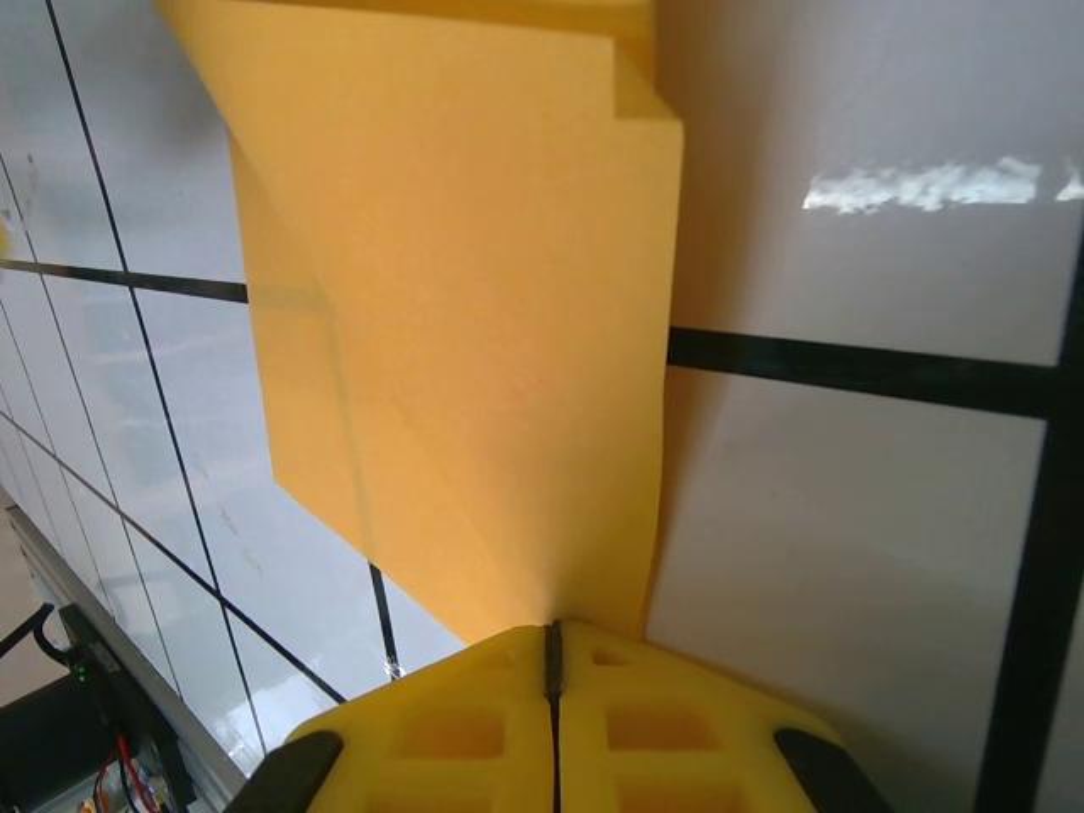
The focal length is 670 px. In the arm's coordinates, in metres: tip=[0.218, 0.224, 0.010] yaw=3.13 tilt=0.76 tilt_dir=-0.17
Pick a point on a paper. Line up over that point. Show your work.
Paper: at (458, 305)
Going straight down, the gripper lands at: (568, 650)
Gap right in the picture ≈ -0.015 m
Gap up in the picture ≈ 0.049 m
Picture right, in the arm's axes = (cos(yaw), sin(yaw)) = (cos(3.13), sin(3.13)) = (-1.000, 0.012)
Picture up, in the arm's axes = (-sin(yaw), cos(yaw)) = (-0.012, -1.000)
Move = gap right × picture right + gap up × picture up = -0.015 × (-1.000, 0.012) + 0.049 × (-0.012, -1.000) = (0.014, -0.049) m
Goal = tip + move = (0.218, 0.224) + (0.014, -0.049) = (0.232, 0.175) m
Distance to move = √(0.014² + (-0.049)²) = 0.051 m
Lined up before moving (within 0.02 m)? 0.051 ≥ 0.02, so no
